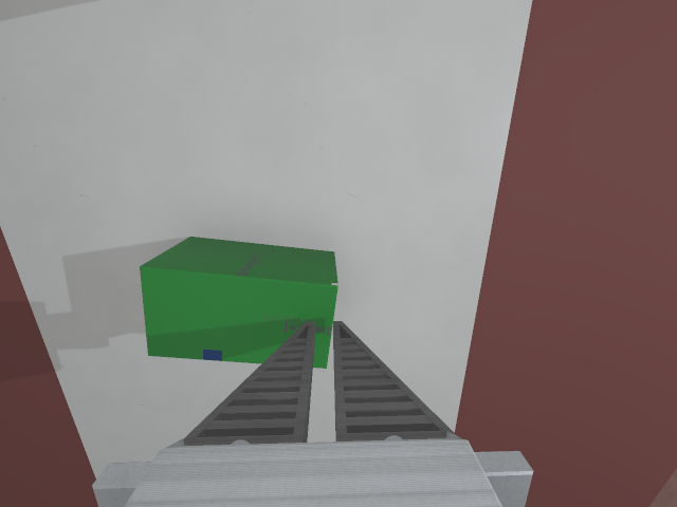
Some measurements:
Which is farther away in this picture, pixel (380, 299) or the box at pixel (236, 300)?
pixel (380, 299)
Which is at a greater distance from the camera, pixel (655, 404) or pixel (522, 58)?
pixel (655, 404)
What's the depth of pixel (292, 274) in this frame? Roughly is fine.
15 cm
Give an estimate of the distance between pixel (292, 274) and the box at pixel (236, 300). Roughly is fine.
3 cm
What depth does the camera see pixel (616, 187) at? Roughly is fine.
19 cm
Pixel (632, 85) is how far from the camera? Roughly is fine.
17 cm
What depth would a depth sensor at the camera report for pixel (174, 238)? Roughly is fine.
19 cm
